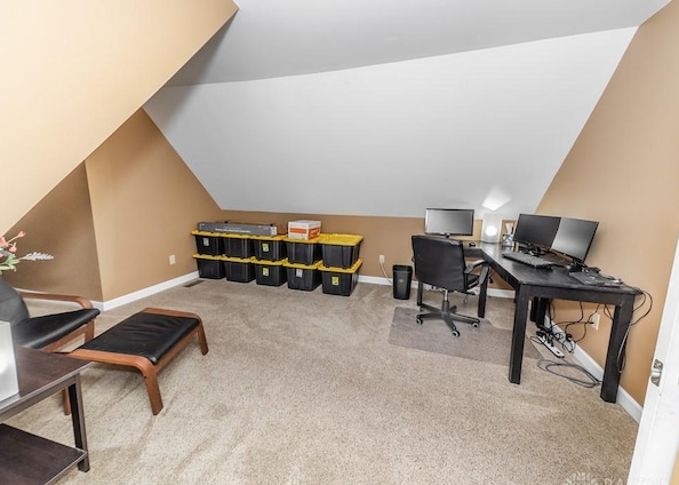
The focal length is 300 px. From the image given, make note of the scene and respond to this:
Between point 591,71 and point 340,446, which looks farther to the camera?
point 591,71

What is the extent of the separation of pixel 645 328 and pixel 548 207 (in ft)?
5.77

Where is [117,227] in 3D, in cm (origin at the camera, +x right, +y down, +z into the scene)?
(-251, -17, 331)

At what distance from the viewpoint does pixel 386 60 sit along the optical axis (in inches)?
98.5

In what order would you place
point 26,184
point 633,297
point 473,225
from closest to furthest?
point 26,184 → point 633,297 → point 473,225

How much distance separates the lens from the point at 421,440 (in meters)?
1.66

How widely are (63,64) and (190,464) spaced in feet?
5.95

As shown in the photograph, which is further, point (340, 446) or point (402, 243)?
point (402, 243)

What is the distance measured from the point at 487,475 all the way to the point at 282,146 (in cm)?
329

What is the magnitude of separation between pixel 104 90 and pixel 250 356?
200 cm

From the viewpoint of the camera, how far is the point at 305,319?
10.5 feet

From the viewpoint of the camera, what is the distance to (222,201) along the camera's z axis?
15.6 ft

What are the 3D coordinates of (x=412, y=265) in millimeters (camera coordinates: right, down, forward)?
(958, 313, 4082)

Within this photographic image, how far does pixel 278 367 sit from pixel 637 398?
2.30 m

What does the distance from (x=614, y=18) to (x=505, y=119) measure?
872 millimetres

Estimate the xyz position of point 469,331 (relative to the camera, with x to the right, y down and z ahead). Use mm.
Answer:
(1250, 860, 2987)

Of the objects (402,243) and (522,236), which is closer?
(522,236)

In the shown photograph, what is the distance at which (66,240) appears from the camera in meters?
3.24

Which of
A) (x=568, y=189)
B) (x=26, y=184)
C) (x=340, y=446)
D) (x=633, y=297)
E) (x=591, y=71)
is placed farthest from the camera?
(x=568, y=189)

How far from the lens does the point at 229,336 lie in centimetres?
277

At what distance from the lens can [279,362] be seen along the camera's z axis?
2.40 metres

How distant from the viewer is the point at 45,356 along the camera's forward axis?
4.54 feet

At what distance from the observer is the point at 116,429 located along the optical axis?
5.46 feet
